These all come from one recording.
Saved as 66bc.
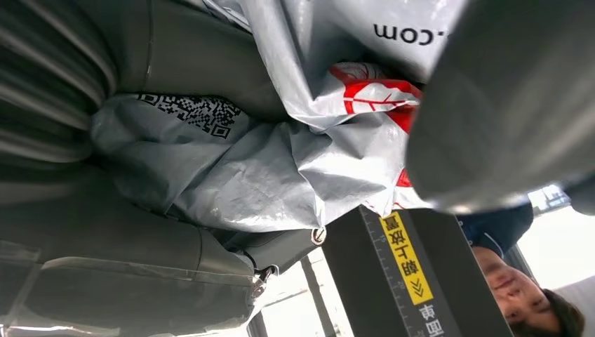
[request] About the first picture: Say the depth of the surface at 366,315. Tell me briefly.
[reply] Close to 10.7 inches.
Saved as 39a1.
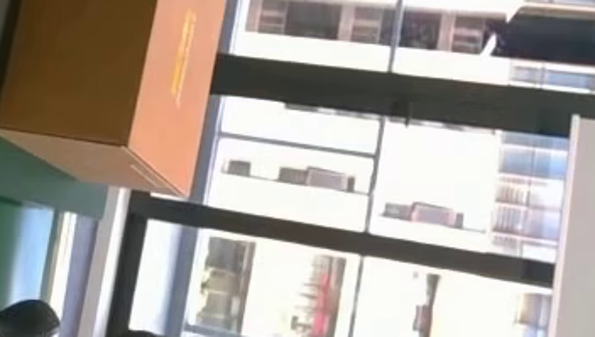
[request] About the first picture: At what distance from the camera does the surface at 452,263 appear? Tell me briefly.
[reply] Maybe 10.9 inches.
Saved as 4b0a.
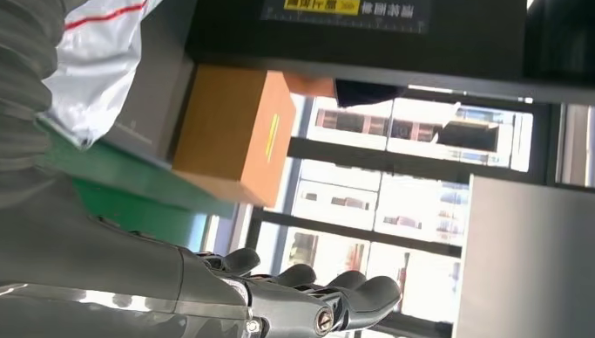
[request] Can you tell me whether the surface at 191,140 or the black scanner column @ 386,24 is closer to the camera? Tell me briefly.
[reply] Looks like the black scanner column @ 386,24.
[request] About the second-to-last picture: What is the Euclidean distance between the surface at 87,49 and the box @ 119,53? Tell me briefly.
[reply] I'd say 0.8 inches.
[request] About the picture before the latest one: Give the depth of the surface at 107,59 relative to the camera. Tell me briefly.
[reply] Close to 18.2 inches.
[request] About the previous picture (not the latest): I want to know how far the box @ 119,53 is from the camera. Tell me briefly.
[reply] Depth: 18.3 inches.
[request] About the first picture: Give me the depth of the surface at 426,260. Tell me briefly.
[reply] I'd say 11.0 inches.
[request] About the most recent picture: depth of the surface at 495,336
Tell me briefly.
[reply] About 65.9 inches.
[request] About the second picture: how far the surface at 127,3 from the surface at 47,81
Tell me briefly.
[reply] About 2.9 inches, straight-line.
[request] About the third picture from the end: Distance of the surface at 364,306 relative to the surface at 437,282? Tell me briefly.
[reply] It comes to 2.8 inches.
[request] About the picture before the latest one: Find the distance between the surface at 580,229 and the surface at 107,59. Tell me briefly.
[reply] approx 65.0 inches
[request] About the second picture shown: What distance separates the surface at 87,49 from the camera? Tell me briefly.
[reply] The camera is 18.2 inches from the surface at 87,49.
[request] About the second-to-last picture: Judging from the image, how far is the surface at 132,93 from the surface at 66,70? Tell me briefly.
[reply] Straight line: 1.8 inches.
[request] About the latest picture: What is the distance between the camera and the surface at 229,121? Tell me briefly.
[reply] Close to 19.3 inches.
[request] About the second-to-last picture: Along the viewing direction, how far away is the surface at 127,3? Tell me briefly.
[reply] The depth is 18.3 inches.
